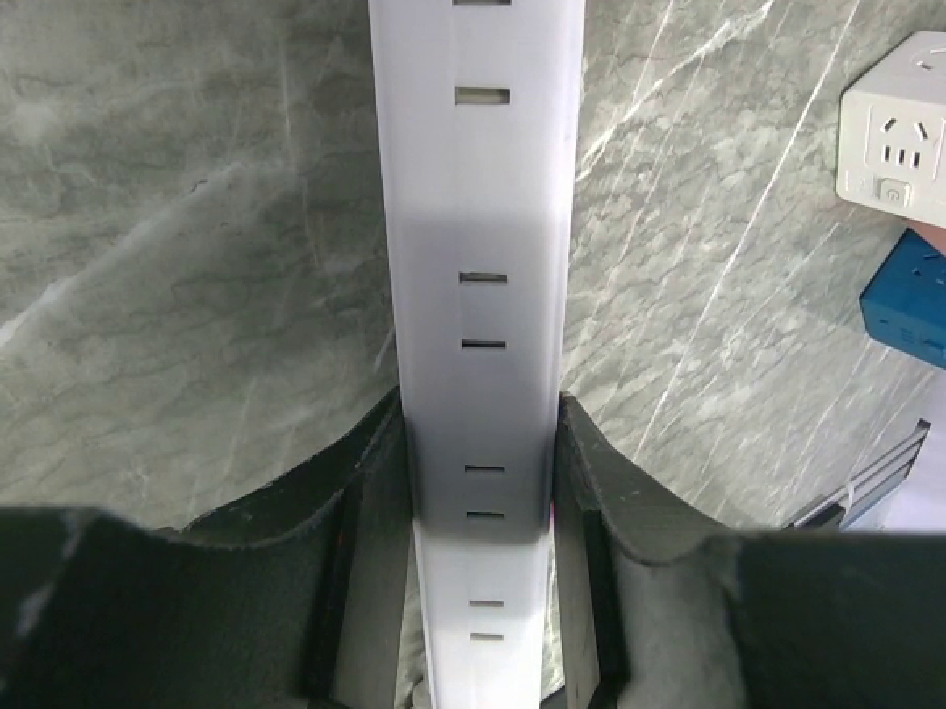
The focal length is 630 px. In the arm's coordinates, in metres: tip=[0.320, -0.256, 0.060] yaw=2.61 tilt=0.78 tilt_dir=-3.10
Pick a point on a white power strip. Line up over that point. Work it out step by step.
White power strip: pixel (478, 18)
Where the gripper would land: (387, 328)
Offset right in the image ≈ -0.013 m (measured in the arm's xy plane; from this camera angle, the point appears right of the landing spot)
Offset up in the image ≈ 0.084 m
Image right, in the arm's axes = (cos(yaw), sin(yaw)) = (cos(2.61), sin(2.61)) = (-0.862, 0.507)
Image up, in the arm's axes = (-sin(yaw), cos(yaw)) = (-0.507, -0.862)
Move = offset right * image right + offset up * image up = -0.013 * (-0.862, 0.507) + 0.084 * (-0.507, -0.862) = (-0.031, -0.079) m
New position = tip + move = (0.320, -0.256) + (-0.031, -0.079) = (0.289, -0.335) m
Distance to move = sqrt((-0.031)^2 + (-0.079)^2) = 0.085 m
Already lined up (within 0.02 m)? 0.085 >= 0.02, so no
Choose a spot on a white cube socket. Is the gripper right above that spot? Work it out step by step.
White cube socket: pixel (938, 120)
Where the gripper would land: (387, 328)
Offset right in the image ≈ 0.228 m
Offset up in the image ≈ 0.042 m
Image right, in the arm's axes = (cos(yaw), sin(yaw)) = (cos(2.61), sin(2.61)) = (-0.862, 0.507)
Image up, in the arm's axes = (-sin(yaw), cos(yaw)) = (-0.507, -0.862)
Move = offset right * image right + offset up * image up = 0.228 * (-0.862, 0.507) + 0.042 * (-0.507, -0.862) = (-0.218, 0.079) m
New position = tip + move = (0.320, -0.256) + (-0.218, 0.079) = (0.102, -0.177) m
Distance to move = sqrt((-0.218)^2 + 0.079^2) = 0.232 m
Lined up (within 0.02 m)? 0.232 >= 0.02, so no
